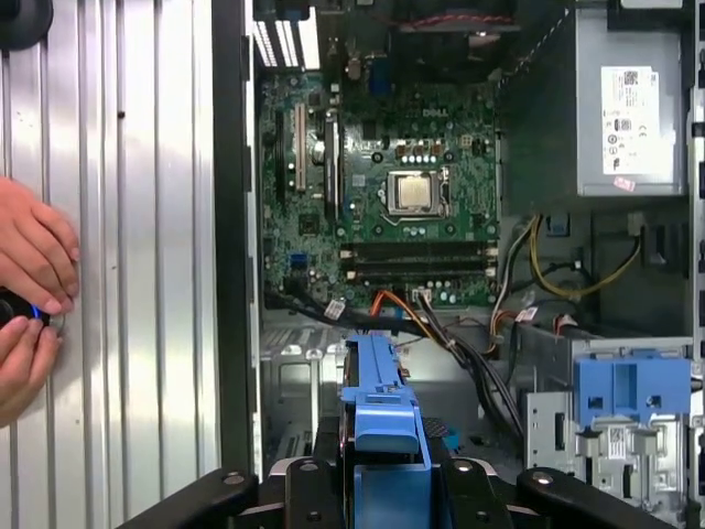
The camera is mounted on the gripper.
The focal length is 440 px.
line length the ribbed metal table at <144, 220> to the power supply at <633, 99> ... 460 millimetres
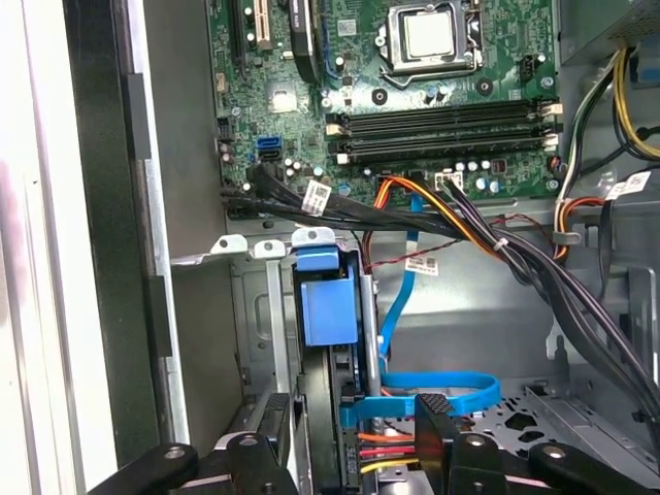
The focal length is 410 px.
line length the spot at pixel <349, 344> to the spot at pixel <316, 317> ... 19 millimetres
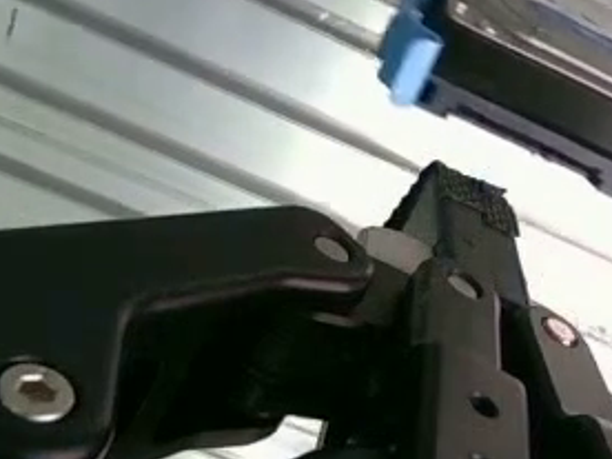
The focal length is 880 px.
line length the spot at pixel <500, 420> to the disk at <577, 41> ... 139 millimetres
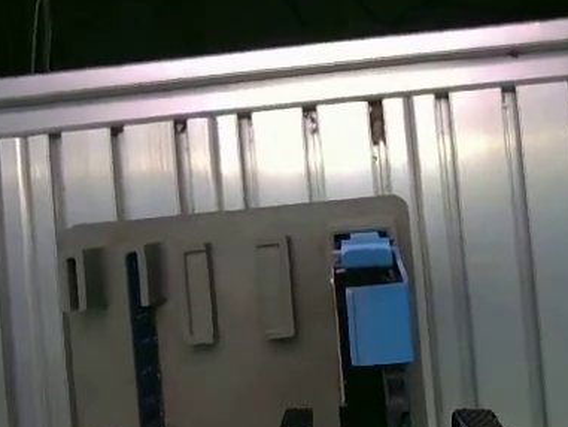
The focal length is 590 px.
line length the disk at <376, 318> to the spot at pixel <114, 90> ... 251 millimetres
